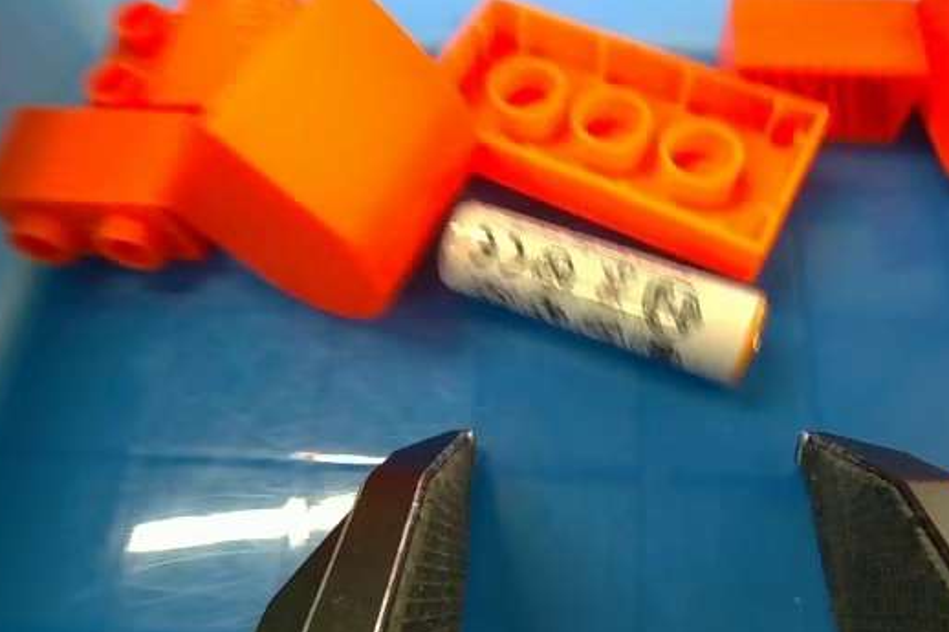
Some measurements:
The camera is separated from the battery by 4 inches.
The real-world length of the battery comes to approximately 2 inches.
